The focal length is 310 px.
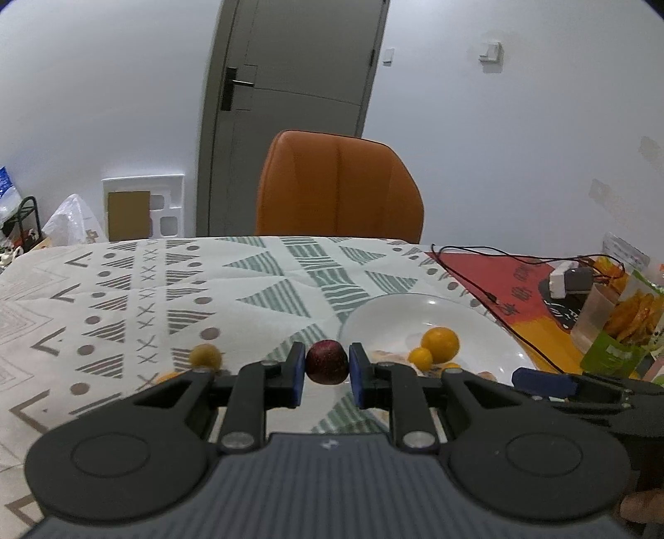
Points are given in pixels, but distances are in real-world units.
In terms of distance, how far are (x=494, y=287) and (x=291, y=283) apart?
0.36m

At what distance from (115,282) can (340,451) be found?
1.187 ft

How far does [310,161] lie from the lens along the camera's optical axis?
2.315 ft

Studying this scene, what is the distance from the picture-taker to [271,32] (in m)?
1.18

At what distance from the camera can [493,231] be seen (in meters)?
0.94

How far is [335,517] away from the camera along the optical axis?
0.128 ft

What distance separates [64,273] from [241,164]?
1.35 metres

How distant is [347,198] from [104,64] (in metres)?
1.42

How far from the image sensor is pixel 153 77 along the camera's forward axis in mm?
1091

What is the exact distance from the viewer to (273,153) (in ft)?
2.12

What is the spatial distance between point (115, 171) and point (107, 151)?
0.12 metres

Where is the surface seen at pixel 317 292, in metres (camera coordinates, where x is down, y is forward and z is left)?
(0.019, 0.367, 0.014)

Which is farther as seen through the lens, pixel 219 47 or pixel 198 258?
pixel 219 47

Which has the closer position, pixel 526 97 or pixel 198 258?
pixel 198 258

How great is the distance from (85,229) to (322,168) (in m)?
1.22

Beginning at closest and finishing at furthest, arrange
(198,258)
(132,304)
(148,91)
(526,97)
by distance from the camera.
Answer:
(132,304) < (198,258) < (526,97) < (148,91)

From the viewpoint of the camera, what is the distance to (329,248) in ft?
1.60

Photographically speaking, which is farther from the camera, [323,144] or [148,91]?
[148,91]

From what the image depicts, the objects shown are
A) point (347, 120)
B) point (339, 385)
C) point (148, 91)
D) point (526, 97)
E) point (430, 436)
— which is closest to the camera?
point (430, 436)

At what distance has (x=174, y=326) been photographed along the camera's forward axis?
0.873 ft

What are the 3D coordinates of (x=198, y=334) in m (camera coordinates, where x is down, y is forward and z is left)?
(0.054, 0.267, 0.122)

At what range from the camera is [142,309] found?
0.904 feet

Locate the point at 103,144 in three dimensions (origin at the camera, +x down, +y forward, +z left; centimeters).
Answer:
(-66.9, 114.7, 114.2)
